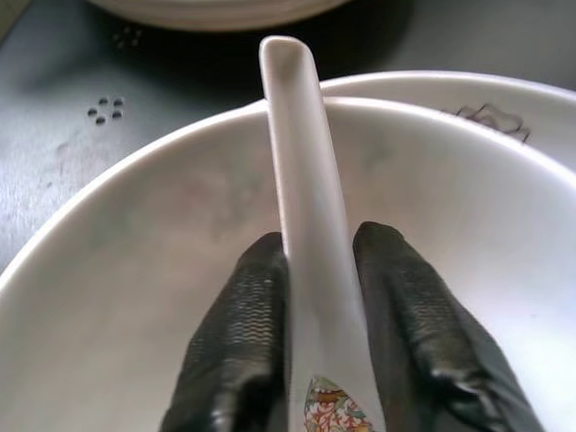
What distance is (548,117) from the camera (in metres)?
0.121

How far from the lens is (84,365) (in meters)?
0.104

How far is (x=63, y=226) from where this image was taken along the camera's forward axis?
0.098 m

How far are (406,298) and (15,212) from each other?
0.149 metres

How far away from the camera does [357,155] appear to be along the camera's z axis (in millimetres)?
112

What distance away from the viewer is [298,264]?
90mm

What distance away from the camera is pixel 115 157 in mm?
160

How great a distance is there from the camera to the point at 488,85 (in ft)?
0.412

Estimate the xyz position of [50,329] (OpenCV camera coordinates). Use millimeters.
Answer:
(-59, 28, 99)

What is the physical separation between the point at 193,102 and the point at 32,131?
0.069 metres

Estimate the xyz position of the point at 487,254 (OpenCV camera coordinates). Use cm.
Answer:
(5.3, 1.0, 10.7)

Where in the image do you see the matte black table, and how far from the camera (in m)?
(62, 101), 0.177 m

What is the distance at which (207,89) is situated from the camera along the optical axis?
17.3cm

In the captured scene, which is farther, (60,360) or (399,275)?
(60,360)

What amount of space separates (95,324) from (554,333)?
119 millimetres

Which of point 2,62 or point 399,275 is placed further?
point 2,62

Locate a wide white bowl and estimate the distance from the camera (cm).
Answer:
[121, 307], 11.1 cm

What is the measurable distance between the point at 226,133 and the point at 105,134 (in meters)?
0.084

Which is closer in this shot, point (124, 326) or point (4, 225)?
point (124, 326)

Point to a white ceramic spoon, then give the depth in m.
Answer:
[308, 230], 0.093 m
